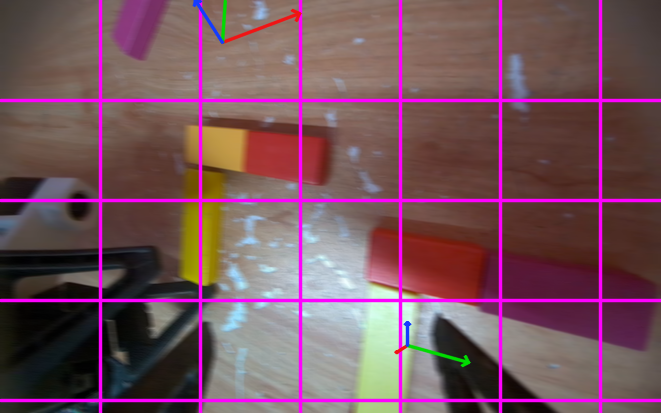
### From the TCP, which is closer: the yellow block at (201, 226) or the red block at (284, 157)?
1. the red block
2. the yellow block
1

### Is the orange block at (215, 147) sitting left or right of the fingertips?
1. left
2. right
1

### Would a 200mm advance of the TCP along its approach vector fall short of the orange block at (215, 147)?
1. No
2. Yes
1

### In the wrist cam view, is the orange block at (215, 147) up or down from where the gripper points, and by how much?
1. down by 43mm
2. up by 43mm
2

